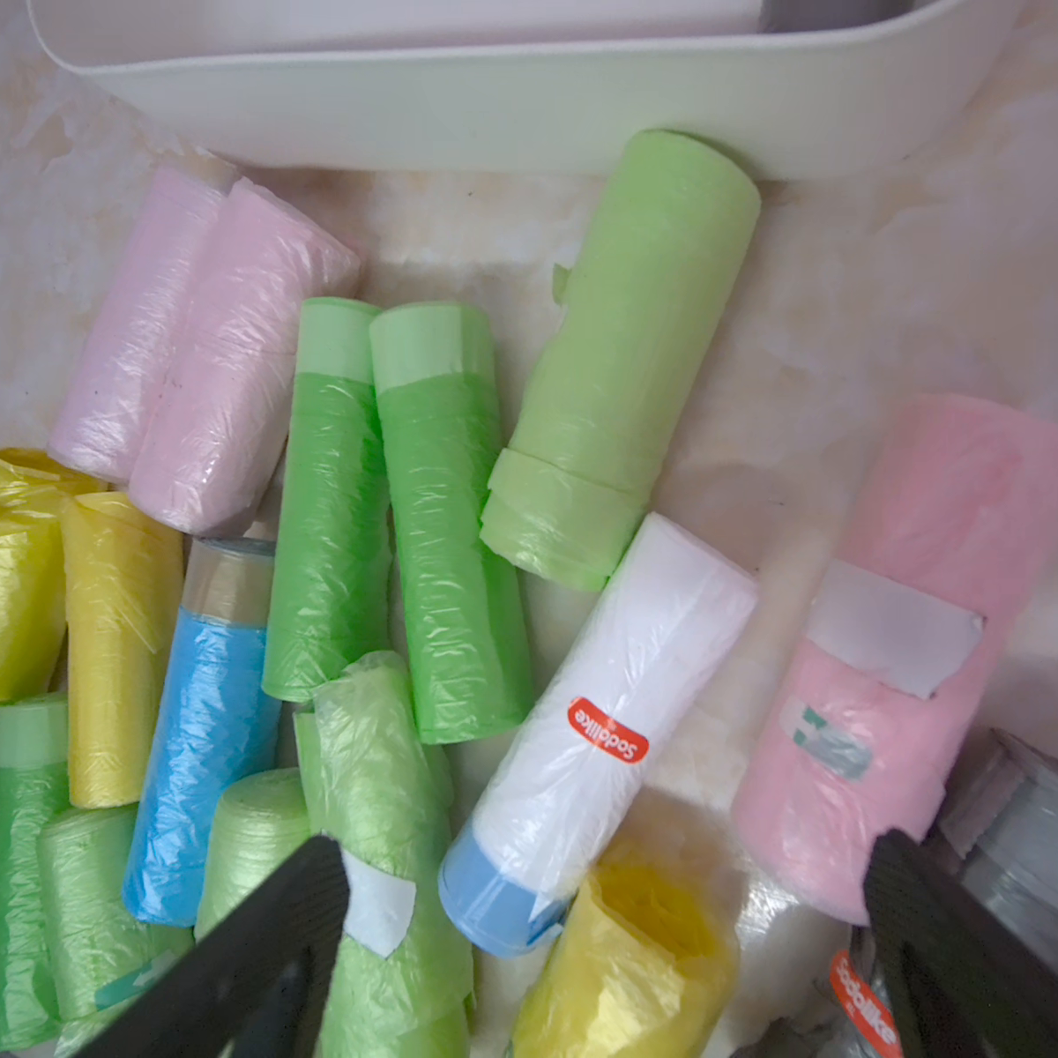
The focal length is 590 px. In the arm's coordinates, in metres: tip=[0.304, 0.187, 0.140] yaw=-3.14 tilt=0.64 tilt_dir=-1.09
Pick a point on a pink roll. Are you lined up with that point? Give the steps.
Pink roll: pixel (946, 548)
Spot straight below the gripper: (711, 715)
Gap right in the image ≈ 0.067 m
Gap up in the image ≈ 0.052 m
Image right, in the arm's axes = (cos(yaw), sin(yaw)) = (cos(-3.14), sin(-3.14)) = (-1.000, -0.002)
Image up, in the arm's axes = (-sin(yaw), cos(yaw)) = (0.002, -1.000)
Move = gap right × image right + gap up × image up = 0.067 × (-1.000, -0.002) + 0.052 × (0.002, -1.000) = (-0.067, -0.052) m
Goal = tip + move = (0.304, 0.187) + (-0.067, -0.052) = (0.237, 0.135) m
Length of the move = √((-0.067)² + (-0.052)²) = 0.085 m
Lined up (within 0.02 m)? 0.085 ≥ 0.02, so no
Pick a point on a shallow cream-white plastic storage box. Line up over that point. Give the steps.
Shallow cream-white plastic storage box: pixel (816, 104)
Spot straight below the gripper: (711, 715)
Gap right in the image ≈ 0.039 m
Gap up in the image ≈ 0.165 m
Image right, in the arm's axes = (cos(yaw), sin(yaw)) = (cos(-3.14), sin(-3.14)) = (-1.000, -0.002)
Image up, in the arm's axes = (-sin(yaw), cos(yaw)) = (0.002, -1.000)
Move = gap right × image right + gap up × image up = 0.039 × (-1.000, -0.002) + 0.165 × (0.002, -1.000) = (-0.039, -0.165) m
Goal = tip + move = (0.304, 0.187) + (-0.039, -0.165) = (0.265, 0.022) m
Length of the move = √((-0.039)² + (-0.165)²) = 0.170 m
Lined up to begin with (within 0.02 m)? 0.170 ≥ 0.02, so no
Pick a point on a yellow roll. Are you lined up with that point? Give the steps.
Yellow roll: pixel (117, 545)
Spot straight below the gripper: (711, 715)
Gap right in the image ≈ -0.250 m
Gap up in the image ≈ 0.058 m
Image right, in the arm's axes = (cos(yaw), sin(yaw)) = (cos(-3.14), sin(-3.14)) = (-1.000, -0.002)
Image up, in the arm's axes = (-sin(yaw), cos(yaw)) = (0.002, -1.000)
Move = gap right × image right + gap up × image up = -0.250 × (-1.000, -0.002) + 0.058 × (0.002, -1.000) = (0.250, -0.058) m
Goal = tip + move = (0.304, 0.187) + (0.250, -0.058) = (0.554, 0.129) m
Length of the move = √(0.250² + (-0.058)²) = 0.257 m
Lined up (within 0.02 m)? 0.257 ≥ 0.02, so no
